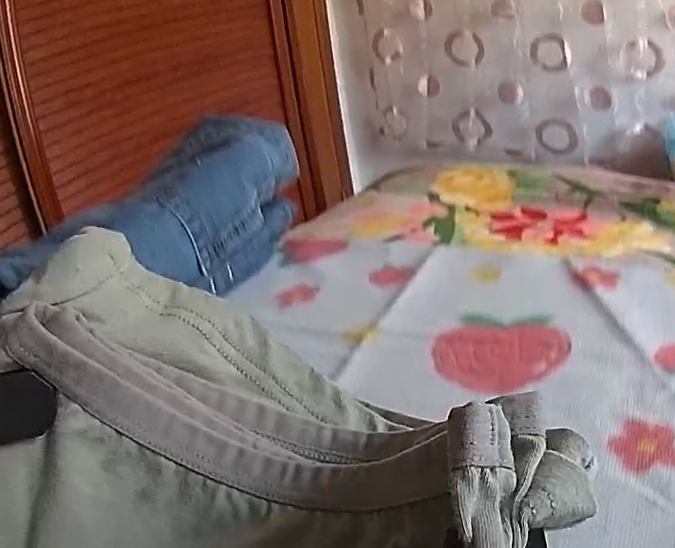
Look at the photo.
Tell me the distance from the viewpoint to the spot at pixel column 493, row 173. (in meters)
The spot at pixel column 493, row 173 sits about 1.495 meters away.
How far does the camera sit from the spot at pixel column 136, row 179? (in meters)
Its depth is about 1.063 meters.
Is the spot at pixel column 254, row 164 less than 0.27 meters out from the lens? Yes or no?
no
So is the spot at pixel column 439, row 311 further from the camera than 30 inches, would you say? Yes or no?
no
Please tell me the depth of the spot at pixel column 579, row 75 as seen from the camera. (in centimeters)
It's roughly 189.8 centimeters from the lens.
